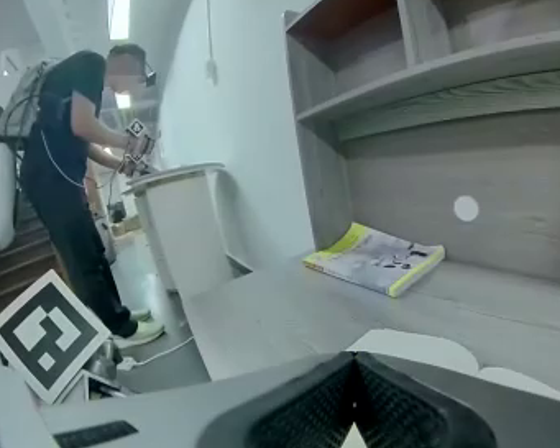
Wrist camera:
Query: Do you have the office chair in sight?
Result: no
Query: When you look at this picture and think about how far things are from the camera, which would you say is nearer, the spot at column 559, row 84 or the spot at column 276, row 273? Reply in plain English.
Result: Of the spot at column 559, row 84 and the spot at column 276, row 273, the camera is closer to the spot at column 559, row 84.
Query: How far is it from the spot at column 537, row 204 over to the spot at column 258, row 261, in cm? Reply in plain English.
Result: The actual distance between the spot at column 537, row 204 and the spot at column 258, row 261 is close to 131.1 cm.
